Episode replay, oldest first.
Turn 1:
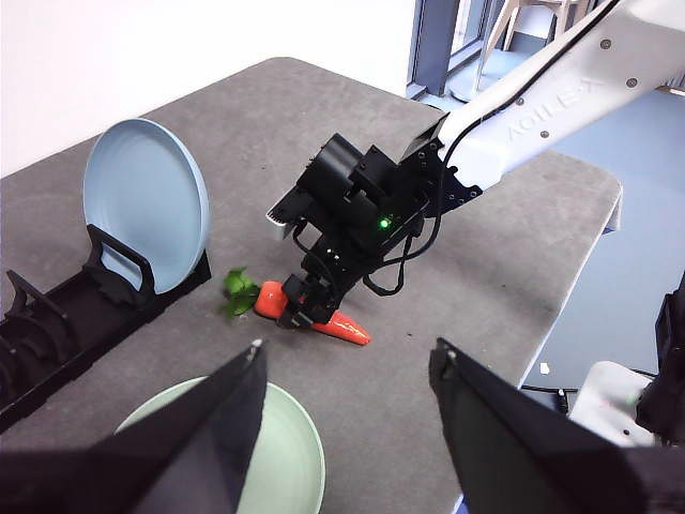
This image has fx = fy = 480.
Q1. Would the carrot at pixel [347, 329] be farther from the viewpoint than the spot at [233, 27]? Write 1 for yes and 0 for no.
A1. 0

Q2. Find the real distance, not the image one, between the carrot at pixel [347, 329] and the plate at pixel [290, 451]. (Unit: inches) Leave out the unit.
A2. 5.7

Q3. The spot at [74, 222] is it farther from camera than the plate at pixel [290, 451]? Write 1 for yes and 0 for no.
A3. 1

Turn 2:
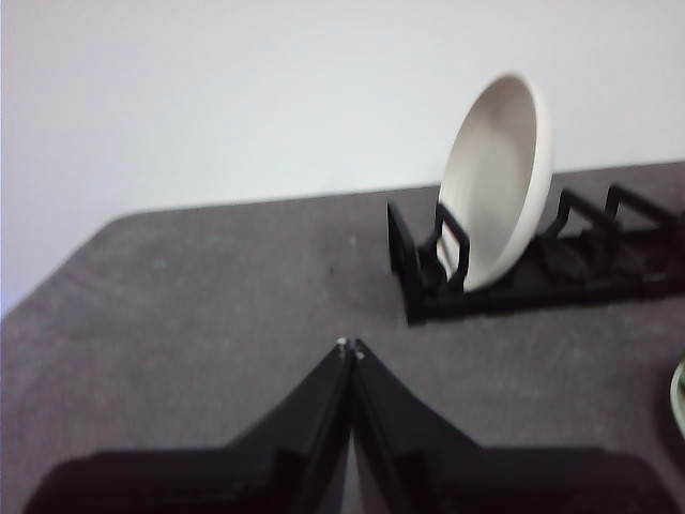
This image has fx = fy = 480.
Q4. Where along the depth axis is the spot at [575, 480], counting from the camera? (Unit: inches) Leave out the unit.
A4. 2.1

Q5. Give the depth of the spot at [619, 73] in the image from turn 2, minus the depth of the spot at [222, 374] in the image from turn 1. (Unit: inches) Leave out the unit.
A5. 25.5

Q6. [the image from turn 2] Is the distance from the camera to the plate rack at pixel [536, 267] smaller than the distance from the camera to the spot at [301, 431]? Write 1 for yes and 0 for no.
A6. 0

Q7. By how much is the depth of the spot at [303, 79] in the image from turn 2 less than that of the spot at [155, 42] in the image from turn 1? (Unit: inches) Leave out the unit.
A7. 6.5

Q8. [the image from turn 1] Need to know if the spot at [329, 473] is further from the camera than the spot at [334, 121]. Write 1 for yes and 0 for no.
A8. 0

